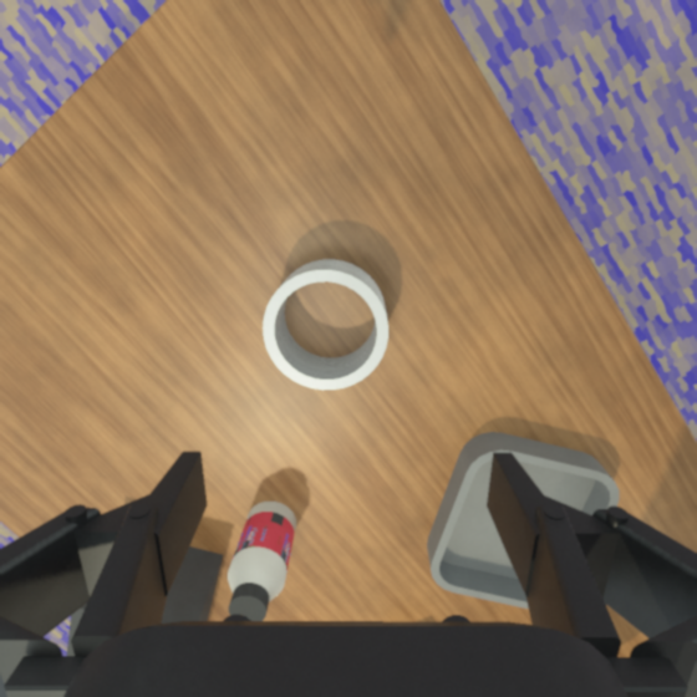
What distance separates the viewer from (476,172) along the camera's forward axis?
354mm

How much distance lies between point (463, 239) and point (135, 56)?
0.896 feet

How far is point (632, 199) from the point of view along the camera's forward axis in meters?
1.19

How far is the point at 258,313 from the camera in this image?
39.6 centimetres

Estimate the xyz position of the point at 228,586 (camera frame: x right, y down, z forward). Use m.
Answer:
(-0.125, 0.249, 0.495)

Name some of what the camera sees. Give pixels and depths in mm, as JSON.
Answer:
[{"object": "bottle", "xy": [261, 559], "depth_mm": 390}, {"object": "tray", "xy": [474, 529], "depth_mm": 457}]

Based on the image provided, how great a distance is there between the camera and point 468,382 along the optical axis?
410 mm

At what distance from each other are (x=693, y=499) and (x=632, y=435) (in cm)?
9.6

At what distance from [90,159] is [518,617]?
1.911 ft

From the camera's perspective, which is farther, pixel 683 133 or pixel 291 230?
pixel 683 133

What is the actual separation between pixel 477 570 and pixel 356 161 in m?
0.40

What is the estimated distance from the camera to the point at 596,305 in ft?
1.26

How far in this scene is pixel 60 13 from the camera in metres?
1.10

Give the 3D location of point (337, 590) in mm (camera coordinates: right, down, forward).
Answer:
(-11, 251, 492)

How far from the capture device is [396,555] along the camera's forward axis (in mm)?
474

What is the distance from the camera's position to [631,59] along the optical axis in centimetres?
108.8

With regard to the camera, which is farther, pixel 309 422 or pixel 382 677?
pixel 309 422
